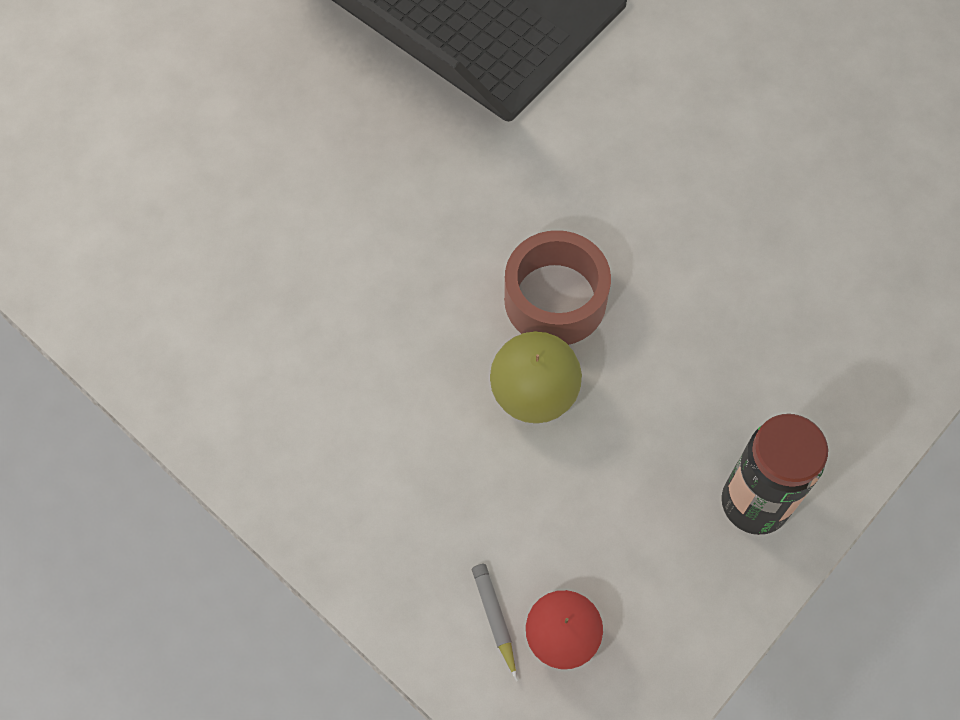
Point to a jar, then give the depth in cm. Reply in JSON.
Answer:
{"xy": [774, 473], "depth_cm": 95.5}

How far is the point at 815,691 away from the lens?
5.908 feet

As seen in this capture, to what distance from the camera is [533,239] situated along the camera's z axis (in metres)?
1.157

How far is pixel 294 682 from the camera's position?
1813mm

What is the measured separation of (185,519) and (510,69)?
3.209 feet

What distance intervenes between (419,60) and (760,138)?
0.367 metres

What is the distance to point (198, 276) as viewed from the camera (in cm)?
119.9

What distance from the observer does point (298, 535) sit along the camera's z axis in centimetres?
109.1

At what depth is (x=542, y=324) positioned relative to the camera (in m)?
1.126

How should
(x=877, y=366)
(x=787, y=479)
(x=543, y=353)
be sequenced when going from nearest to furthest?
(x=787, y=479), (x=543, y=353), (x=877, y=366)

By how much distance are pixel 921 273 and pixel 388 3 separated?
623 millimetres

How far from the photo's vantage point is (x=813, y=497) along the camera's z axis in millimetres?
1101

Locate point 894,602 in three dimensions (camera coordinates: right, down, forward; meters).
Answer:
(0.630, 0.369, 1.853)

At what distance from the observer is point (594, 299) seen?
1.131 m

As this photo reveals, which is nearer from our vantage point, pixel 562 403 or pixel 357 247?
pixel 562 403

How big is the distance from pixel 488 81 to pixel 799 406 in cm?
46.3

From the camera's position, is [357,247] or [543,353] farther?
[357,247]

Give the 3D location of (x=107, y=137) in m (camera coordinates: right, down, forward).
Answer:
(-0.387, -0.231, 1.266)
